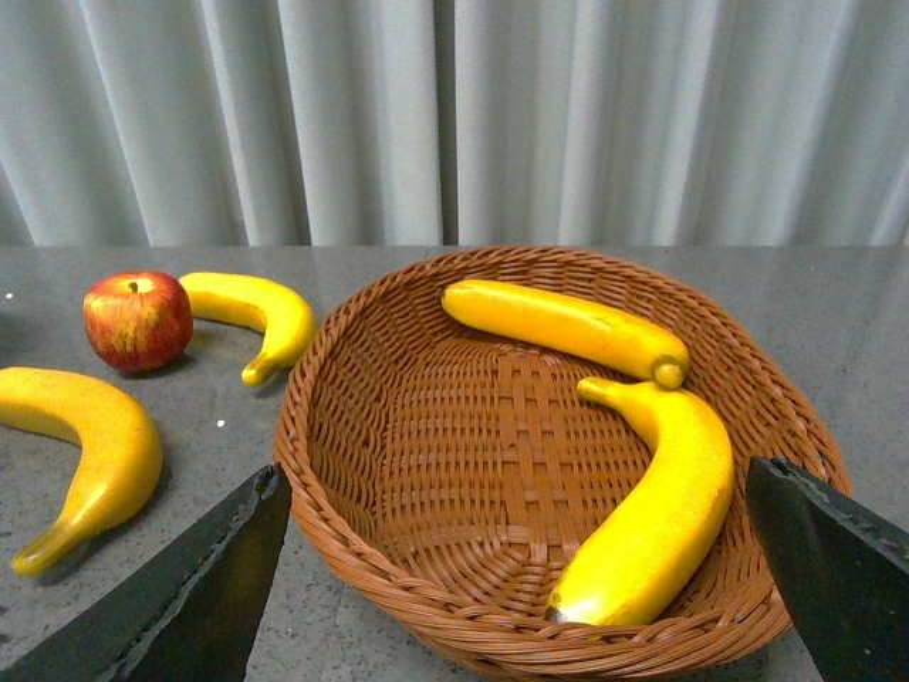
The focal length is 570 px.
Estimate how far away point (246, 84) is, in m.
0.587
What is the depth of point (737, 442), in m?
0.294
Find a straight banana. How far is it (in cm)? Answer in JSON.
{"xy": [567, 326], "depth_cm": 38.4}
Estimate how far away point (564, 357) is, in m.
0.404
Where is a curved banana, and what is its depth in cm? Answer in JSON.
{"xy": [659, 505], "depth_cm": 24.1}
